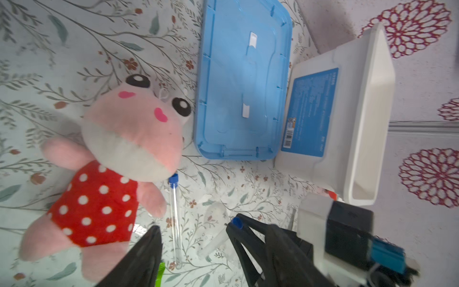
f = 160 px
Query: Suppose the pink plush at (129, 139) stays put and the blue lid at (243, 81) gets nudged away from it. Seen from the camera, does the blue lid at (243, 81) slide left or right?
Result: Right.
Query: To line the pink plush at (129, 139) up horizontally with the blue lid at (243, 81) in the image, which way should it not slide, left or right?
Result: Left.
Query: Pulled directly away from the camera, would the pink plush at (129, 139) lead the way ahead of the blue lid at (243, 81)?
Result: No.
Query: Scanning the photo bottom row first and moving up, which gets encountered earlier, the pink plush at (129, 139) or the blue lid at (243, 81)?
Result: The pink plush.
